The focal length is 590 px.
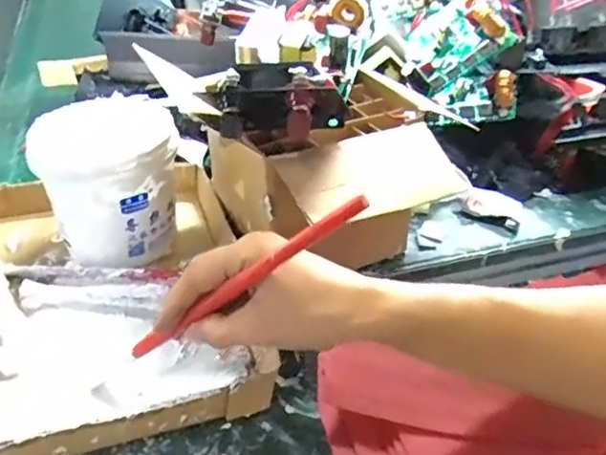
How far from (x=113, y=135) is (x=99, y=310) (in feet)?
0.506

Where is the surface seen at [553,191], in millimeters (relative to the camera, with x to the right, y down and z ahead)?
(276, -39, 647)

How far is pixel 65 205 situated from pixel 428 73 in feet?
1.338

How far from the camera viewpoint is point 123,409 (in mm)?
422

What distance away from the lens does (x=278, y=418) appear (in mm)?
423

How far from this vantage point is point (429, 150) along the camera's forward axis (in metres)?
0.467

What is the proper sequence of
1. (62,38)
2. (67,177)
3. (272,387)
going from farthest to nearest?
(62,38) > (67,177) > (272,387)

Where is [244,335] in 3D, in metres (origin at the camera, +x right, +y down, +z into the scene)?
(-0.035, 0.064, 0.350)

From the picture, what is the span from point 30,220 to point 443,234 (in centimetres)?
41.4

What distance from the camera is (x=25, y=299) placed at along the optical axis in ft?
1.639

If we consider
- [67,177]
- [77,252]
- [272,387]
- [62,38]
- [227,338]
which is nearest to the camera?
[227,338]

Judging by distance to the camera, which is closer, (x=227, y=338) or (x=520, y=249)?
(x=227, y=338)

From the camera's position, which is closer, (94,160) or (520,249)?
(94,160)

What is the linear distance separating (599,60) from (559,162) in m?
0.151

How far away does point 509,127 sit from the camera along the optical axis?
651mm

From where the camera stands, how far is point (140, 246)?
53.5 centimetres

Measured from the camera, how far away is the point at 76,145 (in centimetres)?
50.6

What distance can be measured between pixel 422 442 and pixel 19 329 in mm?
646

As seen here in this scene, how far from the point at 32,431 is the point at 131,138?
0.251m

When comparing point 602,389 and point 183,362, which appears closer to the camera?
point 602,389

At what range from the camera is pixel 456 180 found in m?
0.451

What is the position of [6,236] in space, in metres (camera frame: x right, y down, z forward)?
(-0.289, 0.009, 0.573)

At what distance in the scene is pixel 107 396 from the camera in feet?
1.408
